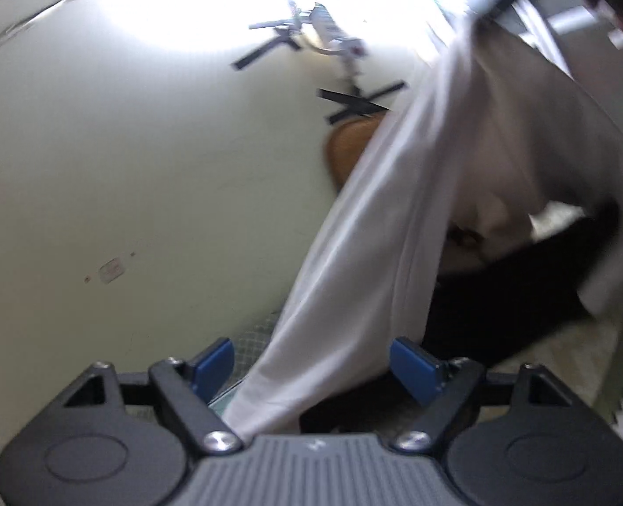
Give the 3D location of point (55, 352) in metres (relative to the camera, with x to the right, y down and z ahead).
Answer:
(-0.424, 0.158, 0.405)

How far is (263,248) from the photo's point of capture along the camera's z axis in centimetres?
54.3

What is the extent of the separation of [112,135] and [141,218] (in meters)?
0.151

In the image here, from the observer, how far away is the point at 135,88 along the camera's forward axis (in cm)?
44.5

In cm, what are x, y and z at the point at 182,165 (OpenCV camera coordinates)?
(-20.8, -14.3, 49.4)

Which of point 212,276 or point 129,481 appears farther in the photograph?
point 212,276

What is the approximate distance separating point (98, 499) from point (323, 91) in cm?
62.5

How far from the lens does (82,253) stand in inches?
17.02

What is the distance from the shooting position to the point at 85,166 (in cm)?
42.6

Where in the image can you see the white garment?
(375,251)

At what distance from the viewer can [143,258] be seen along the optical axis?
18.55 inches

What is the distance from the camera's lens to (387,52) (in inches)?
25.90

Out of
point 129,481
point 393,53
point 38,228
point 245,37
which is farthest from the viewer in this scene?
point 393,53

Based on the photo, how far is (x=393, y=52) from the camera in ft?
2.182

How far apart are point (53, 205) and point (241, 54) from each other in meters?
0.419

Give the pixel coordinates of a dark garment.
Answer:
(507,308)

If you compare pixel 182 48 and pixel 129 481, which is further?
pixel 182 48

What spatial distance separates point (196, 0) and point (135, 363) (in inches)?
25.88

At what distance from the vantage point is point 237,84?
20.50 inches
